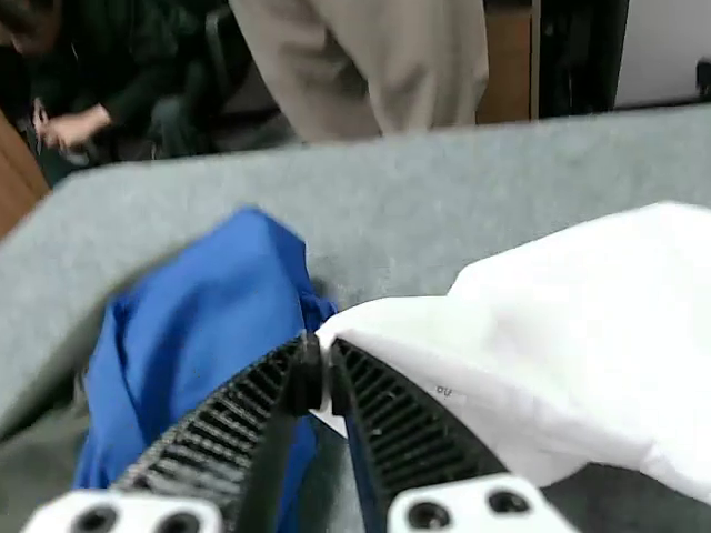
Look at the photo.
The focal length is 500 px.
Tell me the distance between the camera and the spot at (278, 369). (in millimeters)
Approximately 116 mm.

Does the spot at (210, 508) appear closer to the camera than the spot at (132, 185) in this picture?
Yes.

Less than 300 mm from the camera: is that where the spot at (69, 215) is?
No.

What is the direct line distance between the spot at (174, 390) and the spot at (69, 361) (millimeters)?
Approximately 170 mm.

